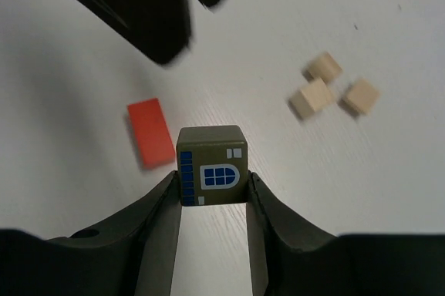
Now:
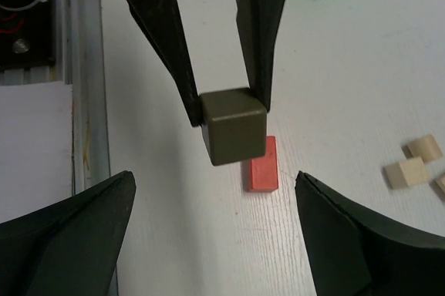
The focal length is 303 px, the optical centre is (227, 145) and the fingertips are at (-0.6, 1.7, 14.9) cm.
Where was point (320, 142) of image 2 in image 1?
[215, 91]
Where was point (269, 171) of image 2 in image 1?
[159, 140]
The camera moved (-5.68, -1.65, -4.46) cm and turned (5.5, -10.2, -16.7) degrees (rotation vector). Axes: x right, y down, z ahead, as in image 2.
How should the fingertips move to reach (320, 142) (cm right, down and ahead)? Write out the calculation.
Same point in image 1: (215, 91)
Lens distortion: small
Without the rotation = (215, 91) rotated by (-5.5, 10.2, 16.7) degrees = (280, 126)
Shift in x = 280 - 320 = -40 px
Pixels from centre = 280 - 227 = 53 px
Depth = (focal length * move right - pixels from centre * move ahead) / shift = (303 * (-5.68) - 53 * (-4.46)) / (-40) = (-1721.04 - (-236.38)) / (-40) = -1484.66 / (-40) = 37.1 cm
Right of the camera = (x - centre x) * depth / focal length = (320 - 227) * 37.1 / 303 = 11.4 cm
Down from the camera = (y - centre y) * depth / focal length = (142 - 145) * 37.1 / 303 = -0.4 cm
From the fingertips = (right, down, depth) - fingertips = (11.4, -0.4, 37.1) - (-0.6, 1.7, 14.9) = (12.0, -2.1, 22.2) cm
Would closing now pinch that exact spot? no
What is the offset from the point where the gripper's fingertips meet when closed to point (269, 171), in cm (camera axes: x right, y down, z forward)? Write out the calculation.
Same point in image 1: (159, 140)
Lens distortion: small
Without the rotation = (159, 140) rotated by (-5.5, 10.2, 16.7) degrees = (213, 157)
Shift in x = 213 - 269 = -56 px
Pixels from centre = 213 - 227 = -14 px
Depth = (focal length * move right - pixels from centre * move ahead) / shift = (303 * (-5.68) - (-14) * (-4.46)) / (-56) = (-1721.04 - 62.44) / (-56) = -1783.48 / (-56) = 31.8 cm
Right of the camera = (x - centre x) * depth / focal length = (269 - 227) * 31.8 / 303 = 4.4 cm
Down from the camera = (y - centre y) * depth / focal length = (171 - 145) * 31.8 / 303 = 2.7 cm
From the fingertips = (right, down, depth) - fingertips = (4.4, 2.7, 31.8) - (-0.6, 1.7, 14.9) = (5.0, 1.0, 16.9) cm
Would closing now pinch that exact spot? no
